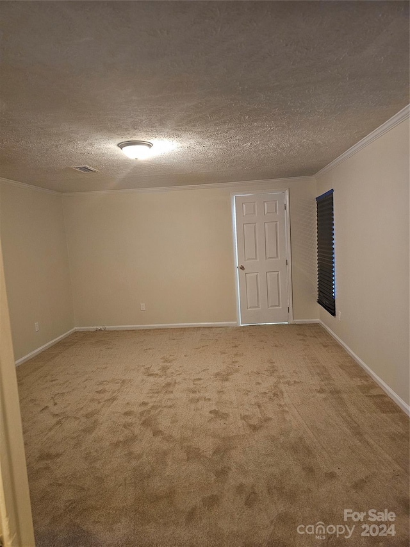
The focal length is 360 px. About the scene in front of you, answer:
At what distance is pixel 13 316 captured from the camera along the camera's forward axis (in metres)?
4.48

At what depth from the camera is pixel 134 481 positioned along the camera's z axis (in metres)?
2.33

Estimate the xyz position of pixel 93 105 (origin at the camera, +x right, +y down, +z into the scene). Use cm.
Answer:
(-67, -100, 213)

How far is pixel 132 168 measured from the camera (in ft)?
13.3

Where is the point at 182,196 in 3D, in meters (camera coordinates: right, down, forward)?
(-0.37, -1.24, 5.75)

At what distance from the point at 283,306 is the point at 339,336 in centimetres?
125

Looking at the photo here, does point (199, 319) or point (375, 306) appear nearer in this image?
point (375, 306)

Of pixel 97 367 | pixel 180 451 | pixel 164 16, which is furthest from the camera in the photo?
pixel 97 367

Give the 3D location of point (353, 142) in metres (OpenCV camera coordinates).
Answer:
(1.43, -1.26, 3.43)

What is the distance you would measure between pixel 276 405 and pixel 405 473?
3.70 ft

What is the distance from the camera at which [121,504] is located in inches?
84.0

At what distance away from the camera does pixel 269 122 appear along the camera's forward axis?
8.63 feet

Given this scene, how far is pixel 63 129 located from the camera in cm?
256

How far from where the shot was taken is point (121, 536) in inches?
75.4

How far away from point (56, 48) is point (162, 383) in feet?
10.3

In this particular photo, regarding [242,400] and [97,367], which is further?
[97,367]

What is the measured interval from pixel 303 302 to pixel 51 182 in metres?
4.14

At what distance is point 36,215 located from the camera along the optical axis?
5.11 m

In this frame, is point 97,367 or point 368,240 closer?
point 368,240

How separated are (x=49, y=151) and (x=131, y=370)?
8.30 feet

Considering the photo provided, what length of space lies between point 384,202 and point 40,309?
454 cm

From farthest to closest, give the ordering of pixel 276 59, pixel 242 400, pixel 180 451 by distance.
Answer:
1. pixel 242 400
2. pixel 180 451
3. pixel 276 59

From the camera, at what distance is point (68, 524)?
2021mm
